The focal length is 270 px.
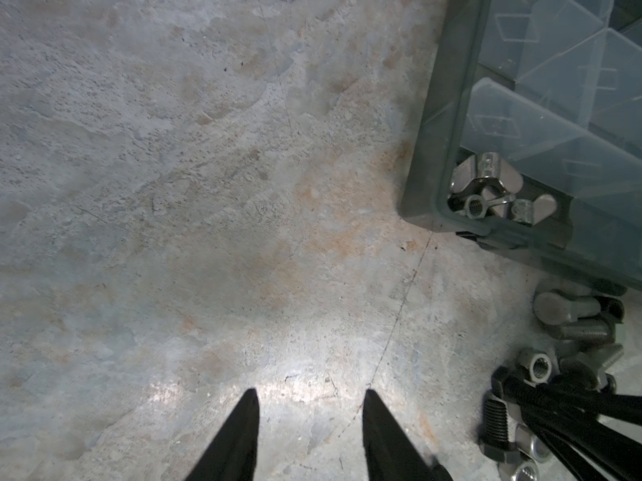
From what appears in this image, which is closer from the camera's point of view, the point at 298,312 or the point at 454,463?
the point at 298,312

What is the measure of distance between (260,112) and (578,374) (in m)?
0.297

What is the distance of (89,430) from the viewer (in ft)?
0.459

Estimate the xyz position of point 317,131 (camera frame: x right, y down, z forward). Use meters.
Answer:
(-0.003, -0.067, 0.179)

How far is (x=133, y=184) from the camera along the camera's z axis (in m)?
0.150

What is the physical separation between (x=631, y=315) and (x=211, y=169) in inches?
14.59

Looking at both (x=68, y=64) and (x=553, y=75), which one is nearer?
(x=68, y=64)

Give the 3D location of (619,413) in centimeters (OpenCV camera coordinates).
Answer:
(16.6, 9.1, 15.6)

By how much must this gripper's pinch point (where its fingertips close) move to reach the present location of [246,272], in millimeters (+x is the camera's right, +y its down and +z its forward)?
(-42, -34, 71)

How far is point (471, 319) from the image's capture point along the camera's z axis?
8.14 inches

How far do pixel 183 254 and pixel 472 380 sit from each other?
0.721 ft

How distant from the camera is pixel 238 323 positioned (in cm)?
16.2

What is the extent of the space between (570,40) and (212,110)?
0.226m

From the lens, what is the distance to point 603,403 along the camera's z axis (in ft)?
0.542

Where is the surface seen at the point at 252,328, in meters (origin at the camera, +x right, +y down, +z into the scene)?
(-0.042, 0.051, 0.164)

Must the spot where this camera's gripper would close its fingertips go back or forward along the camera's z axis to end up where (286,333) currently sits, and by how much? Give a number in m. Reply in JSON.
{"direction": "forward", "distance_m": 0.077}

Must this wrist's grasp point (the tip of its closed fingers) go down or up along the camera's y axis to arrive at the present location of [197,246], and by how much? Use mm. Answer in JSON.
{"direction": "up", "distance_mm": 49}

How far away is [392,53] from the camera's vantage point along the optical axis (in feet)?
0.641

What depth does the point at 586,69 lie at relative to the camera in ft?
0.555

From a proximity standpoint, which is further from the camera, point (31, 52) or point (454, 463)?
point (454, 463)

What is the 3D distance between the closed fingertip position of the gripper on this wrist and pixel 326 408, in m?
0.096

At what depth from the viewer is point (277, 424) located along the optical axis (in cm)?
16.6

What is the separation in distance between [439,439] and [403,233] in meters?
0.142

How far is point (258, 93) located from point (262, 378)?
0.166 metres

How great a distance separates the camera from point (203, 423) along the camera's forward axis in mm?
155
